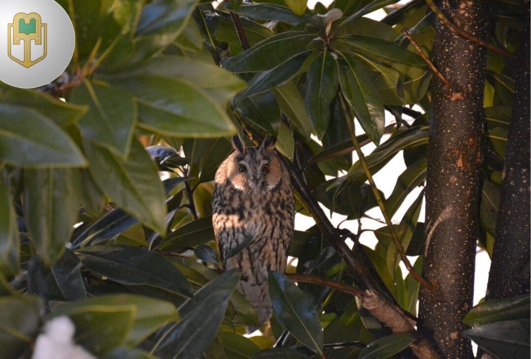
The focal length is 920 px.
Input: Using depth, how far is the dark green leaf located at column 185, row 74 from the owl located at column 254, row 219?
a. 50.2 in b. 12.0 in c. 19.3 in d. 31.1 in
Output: d.
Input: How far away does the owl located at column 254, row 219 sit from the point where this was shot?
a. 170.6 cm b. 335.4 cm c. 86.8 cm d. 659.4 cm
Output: a.
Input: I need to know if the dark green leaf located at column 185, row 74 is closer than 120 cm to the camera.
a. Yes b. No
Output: a.
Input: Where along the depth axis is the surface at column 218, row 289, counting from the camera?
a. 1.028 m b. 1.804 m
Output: a.
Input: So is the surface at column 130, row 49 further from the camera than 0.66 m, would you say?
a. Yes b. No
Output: a.
